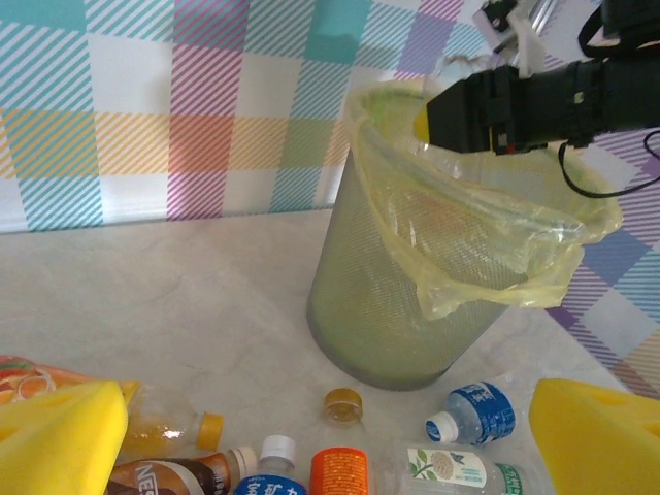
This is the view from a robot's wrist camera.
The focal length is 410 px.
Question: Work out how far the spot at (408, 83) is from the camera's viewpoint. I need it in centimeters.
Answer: Around 47.4 cm

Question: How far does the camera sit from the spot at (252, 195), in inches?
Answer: Around 26.5 in

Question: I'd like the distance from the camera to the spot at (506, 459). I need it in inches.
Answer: Around 18.2 in

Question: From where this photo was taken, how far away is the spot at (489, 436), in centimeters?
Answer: Around 43.4 cm

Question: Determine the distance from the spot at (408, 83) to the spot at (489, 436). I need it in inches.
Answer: Around 16.1 in

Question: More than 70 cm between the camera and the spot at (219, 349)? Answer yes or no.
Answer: No

